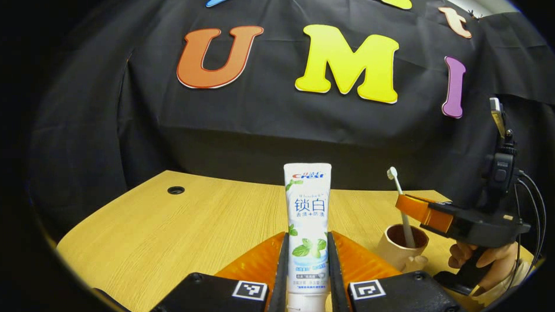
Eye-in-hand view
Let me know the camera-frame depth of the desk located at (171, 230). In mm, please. 306 millimetres
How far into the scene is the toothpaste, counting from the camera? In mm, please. 119 millimetres
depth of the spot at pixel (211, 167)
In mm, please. 603 millimetres
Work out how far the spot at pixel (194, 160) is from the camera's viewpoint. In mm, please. 599 millimetres
